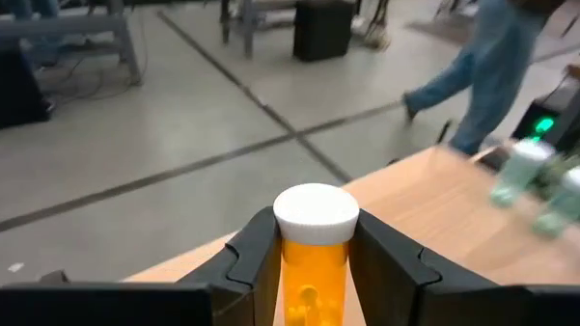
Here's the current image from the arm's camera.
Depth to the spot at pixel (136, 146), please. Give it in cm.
Somewhere near 193.9 cm.
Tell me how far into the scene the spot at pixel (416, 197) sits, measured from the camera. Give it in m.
About 0.301 m.
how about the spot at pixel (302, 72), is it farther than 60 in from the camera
yes
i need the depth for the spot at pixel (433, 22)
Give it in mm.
4619 mm from the camera.
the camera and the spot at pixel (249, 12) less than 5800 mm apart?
yes
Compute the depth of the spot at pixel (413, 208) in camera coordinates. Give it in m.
0.287 m from the camera.
